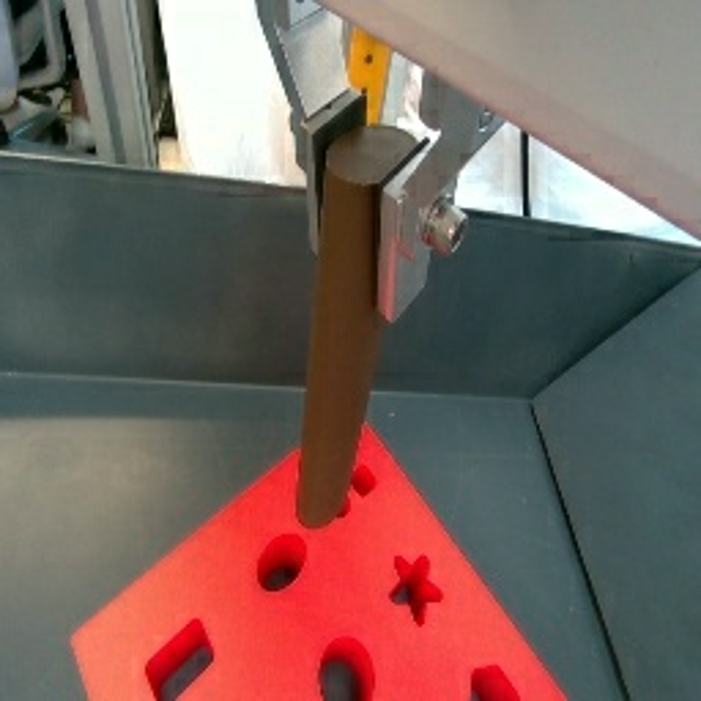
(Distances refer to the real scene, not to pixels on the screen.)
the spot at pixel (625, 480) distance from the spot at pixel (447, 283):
203 mm.
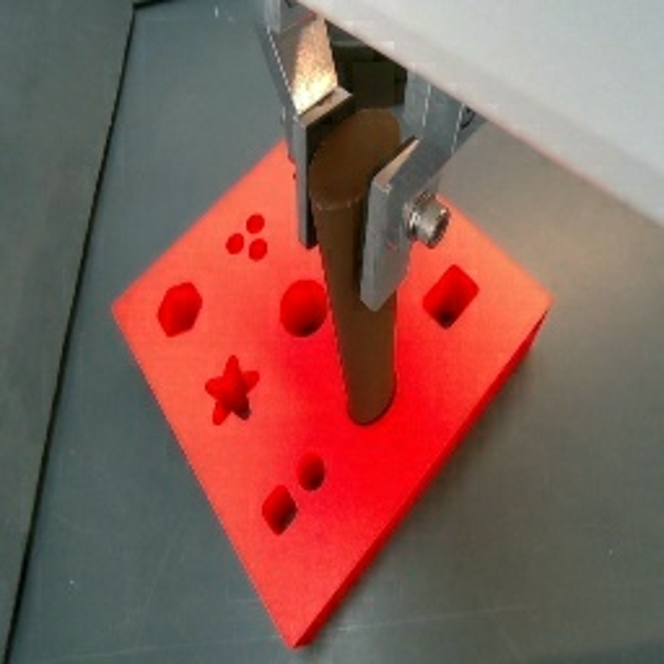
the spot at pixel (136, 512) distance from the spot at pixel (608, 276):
390 mm.
